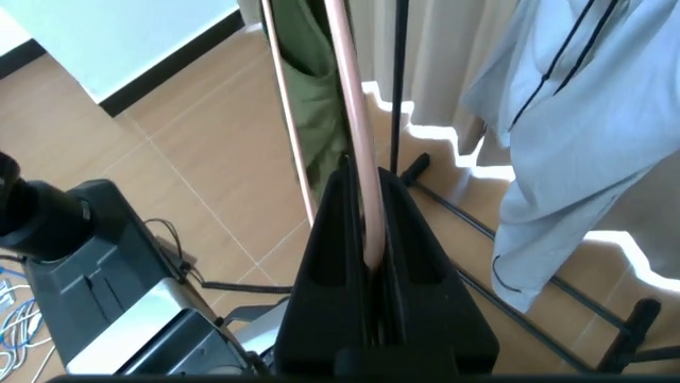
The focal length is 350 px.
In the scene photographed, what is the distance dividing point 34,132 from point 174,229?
40.05 inches

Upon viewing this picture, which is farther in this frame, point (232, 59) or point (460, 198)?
point (232, 59)

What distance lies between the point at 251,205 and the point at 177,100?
701 mm

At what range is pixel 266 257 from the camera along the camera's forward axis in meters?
1.172

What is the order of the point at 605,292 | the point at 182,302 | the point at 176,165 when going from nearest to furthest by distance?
the point at 182,302
the point at 605,292
the point at 176,165

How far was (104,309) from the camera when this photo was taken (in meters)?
0.402

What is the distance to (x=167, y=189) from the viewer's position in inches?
54.15

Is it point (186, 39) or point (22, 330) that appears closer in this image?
point (22, 330)

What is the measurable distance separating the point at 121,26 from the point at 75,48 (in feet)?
0.671

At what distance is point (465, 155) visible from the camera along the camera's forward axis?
119.5 centimetres

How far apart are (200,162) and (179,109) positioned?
0.336 metres

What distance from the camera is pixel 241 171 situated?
1346 millimetres

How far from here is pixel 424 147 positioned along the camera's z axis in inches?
48.83

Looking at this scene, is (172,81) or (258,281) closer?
(258,281)

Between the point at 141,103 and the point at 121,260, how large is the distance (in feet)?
4.768

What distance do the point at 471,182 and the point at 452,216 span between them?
0.447ft

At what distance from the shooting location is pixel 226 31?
5.597 feet

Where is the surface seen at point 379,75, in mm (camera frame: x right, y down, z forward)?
(141, -412, 1205)

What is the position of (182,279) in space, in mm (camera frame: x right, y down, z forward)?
(-189, 103, 418)

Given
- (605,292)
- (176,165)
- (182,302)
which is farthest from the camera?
(176,165)

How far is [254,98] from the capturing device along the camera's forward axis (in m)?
1.480

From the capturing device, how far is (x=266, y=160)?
1346mm

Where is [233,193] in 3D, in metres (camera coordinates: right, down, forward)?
(-0.400, -0.003, 1.311)
